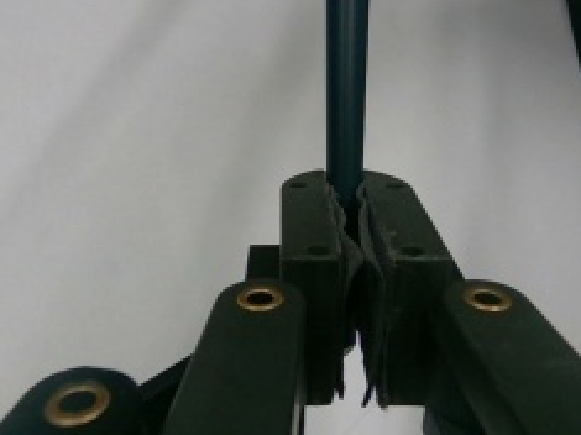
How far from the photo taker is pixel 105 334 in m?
0.174

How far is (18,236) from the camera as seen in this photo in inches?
7.83

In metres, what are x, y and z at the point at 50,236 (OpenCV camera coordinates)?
(-0.088, 0.007, 0.199)

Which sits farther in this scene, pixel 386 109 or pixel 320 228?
pixel 386 109

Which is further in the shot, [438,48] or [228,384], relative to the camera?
[438,48]

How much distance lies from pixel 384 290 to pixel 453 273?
0.036 ft

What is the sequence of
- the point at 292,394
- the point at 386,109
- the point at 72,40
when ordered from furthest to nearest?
1. the point at 72,40
2. the point at 386,109
3. the point at 292,394

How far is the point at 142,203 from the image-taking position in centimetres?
21.1

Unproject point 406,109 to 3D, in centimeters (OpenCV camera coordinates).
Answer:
(5.5, -5.1, 25.7)

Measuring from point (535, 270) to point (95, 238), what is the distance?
0.164 m

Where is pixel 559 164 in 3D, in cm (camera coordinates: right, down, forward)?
(12.0, -2.4, 23.7)

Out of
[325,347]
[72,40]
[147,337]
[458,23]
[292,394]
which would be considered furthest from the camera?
[458,23]

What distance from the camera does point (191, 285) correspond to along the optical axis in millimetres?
188

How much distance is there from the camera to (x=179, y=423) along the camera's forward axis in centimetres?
5.5

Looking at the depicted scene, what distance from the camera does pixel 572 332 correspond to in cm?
18.0

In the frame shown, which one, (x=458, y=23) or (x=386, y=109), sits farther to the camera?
(x=458, y=23)

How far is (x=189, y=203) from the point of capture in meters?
0.212

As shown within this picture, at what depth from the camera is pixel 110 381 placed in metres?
0.064

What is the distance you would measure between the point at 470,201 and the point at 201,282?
0.114 meters

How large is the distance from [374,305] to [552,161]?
7.37 inches

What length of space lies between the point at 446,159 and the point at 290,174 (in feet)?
0.228

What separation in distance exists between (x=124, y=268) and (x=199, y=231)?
0.099 ft

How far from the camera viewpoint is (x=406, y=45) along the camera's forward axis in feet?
0.968
